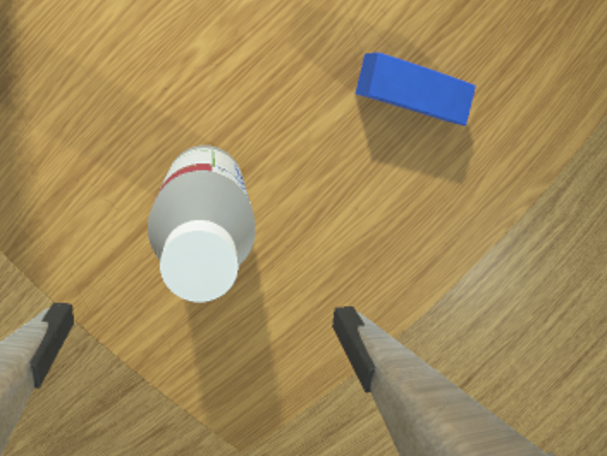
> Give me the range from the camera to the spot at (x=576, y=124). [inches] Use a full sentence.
The z-distance from the camera to the spot at (x=576, y=124) is 14.3 inches.
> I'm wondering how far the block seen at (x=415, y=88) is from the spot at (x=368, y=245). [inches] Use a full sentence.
As the crow flies, the spot at (x=368, y=245) to the block seen at (x=415, y=88) is 4.7 inches.
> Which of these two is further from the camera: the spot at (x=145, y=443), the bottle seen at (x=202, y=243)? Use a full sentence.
Of the spot at (x=145, y=443) and the bottle seen at (x=202, y=243), the camera is farther from the spot at (x=145, y=443).
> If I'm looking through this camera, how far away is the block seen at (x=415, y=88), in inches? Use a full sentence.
The z-distance from the camera to the block seen at (x=415, y=88) is 11.7 inches.
